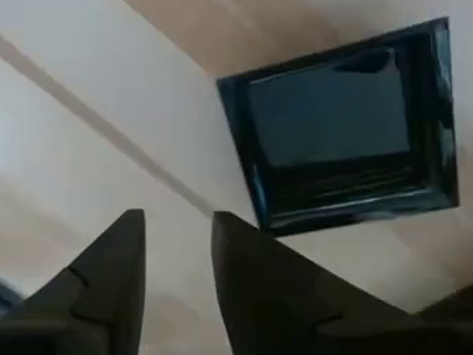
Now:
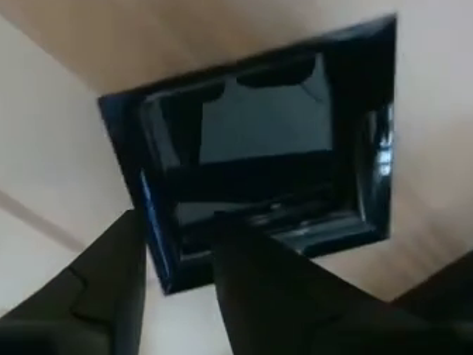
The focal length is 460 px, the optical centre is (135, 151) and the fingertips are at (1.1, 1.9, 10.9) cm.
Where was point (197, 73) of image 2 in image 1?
[290, 63]
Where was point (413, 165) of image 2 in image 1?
out of view
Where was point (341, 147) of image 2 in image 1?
[414, 128]
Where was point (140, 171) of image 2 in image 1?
[248, 141]
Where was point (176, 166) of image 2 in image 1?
[276, 138]
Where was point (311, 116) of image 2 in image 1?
[389, 101]
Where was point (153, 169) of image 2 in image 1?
[256, 135]
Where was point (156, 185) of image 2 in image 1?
[259, 148]
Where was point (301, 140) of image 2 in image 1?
[381, 122]
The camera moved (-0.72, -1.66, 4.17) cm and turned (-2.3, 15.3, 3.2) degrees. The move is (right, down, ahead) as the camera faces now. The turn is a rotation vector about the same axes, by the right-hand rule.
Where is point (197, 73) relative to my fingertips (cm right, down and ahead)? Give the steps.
Same point in image 1: (290, 63)
Lens distortion: small
Without the rotation = (290, 63) rotated by (2.3, -15.3, -3.2) degrees = (157, 44)
Parallax in x = 157 − 197 = -40 px
Pixels from centre = 157 − 135 = 22 px
Depth = (focal length × move right − pixels from centre × move ahead) / parallax = (460 × (-0.72) − 22 × 4.17) / (-40) = (-331.2 − 91.74) / (-40) = -422.94 / (-40) = 10.6 cm
Right of the camera = (x − centre x) × depth / focal length = (197 − 135) × 10.6 / 460 = 1.4 cm
Down from the camera = (y − centre y) × depth / focal length = (73 − 151) × 10.6 / 460 = -1.8 cm
Offset = (right, down, depth) − fingertips = (1.4, -1.8, 10.6) − (1.1, 1.9, 10.9) = (0.3, -3.7, -0.3) cm
Between the fingers? no
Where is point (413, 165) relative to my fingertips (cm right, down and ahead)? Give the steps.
Same point in image 1: out of view, so can't triangulate
Estimated depth ≈ 12.5 cm
Right of the camera = (x − centre x) × depth / focal length = (413 − 135) × 12.5 / 460 = 7.6 cm
Down from the camera = (y − centre y) × depth / focal length = (165 − 151) × 12.5 / 460 = 0.4 cm
Offset = (right, down, depth) − fingertips = (7.6, 0.4, 12.5) − (1.1, 1.9, 10.9) = (6.5, -1.5, 1.6) cm
Between the fingers? no
